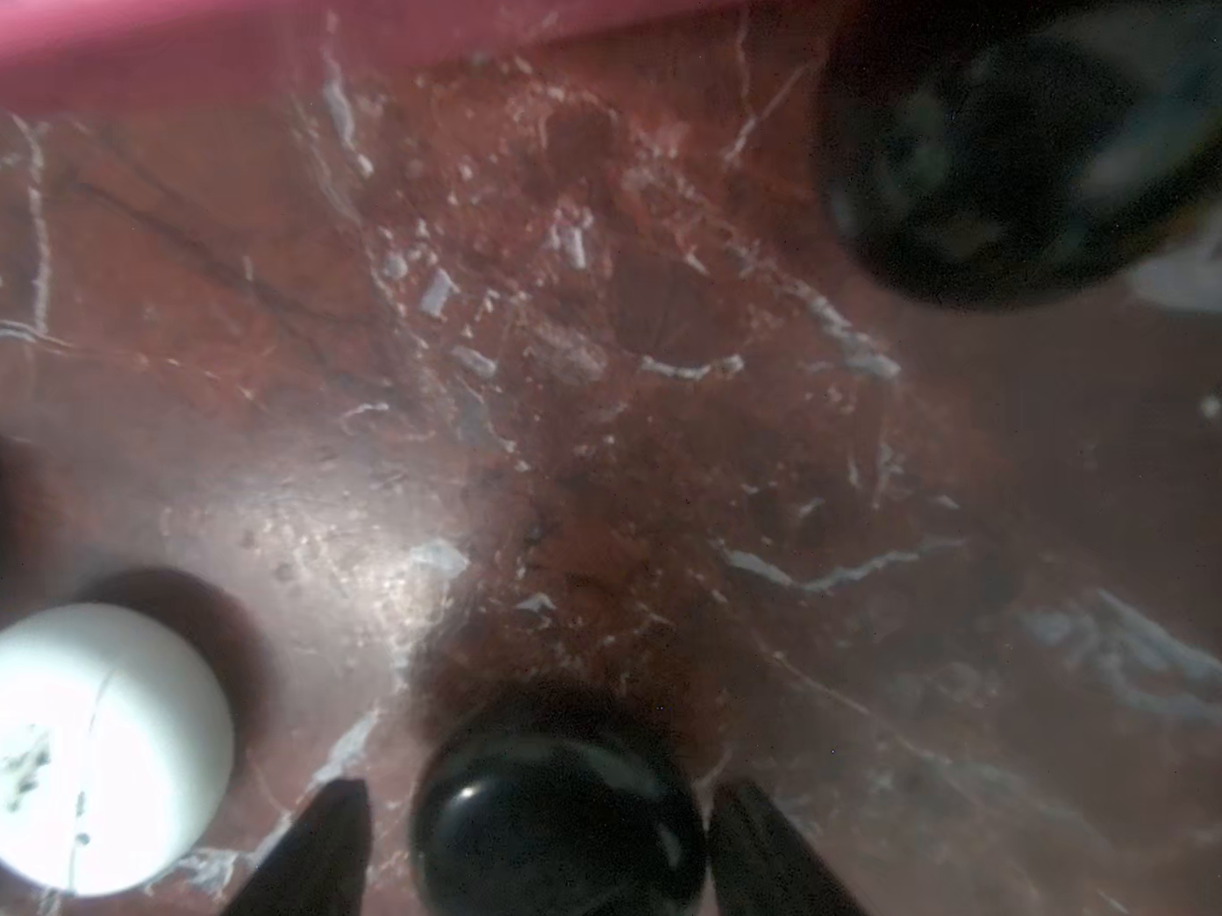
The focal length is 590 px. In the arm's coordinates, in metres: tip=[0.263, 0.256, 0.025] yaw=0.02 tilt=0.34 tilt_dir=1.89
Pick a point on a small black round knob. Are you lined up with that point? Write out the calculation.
Small black round knob: pixel (559, 820)
Going straight down, the gripper lands at: (538, 808)
Offset right in the picture ~ 0.003 m
Offset up in the picture ~ 0.001 m
Picture right, in the arm's axes = (cos(yaw), sin(yaw)) = (cos(0.02), sin(0.02)) = (1.000, 0.020)
Picture up, in the arm's axes = (-sin(yaw), cos(yaw)) = (-0.020, 1.000)
Move = offset right * picture right + offset up * picture up = 0.003 * (1.000, 0.020) + 0.001 * (-0.020, 1.000) = (0.003, 0.001) m
Goal = tip + move = (0.263, 0.256) + (0.003, 0.001) = (0.266, 0.257) m
Distance to move = sqrt(0.003**2 + 0.001**2) = 0.003 m
Lined up (within 0.02 m)? 0.003 < 0.02, so yes
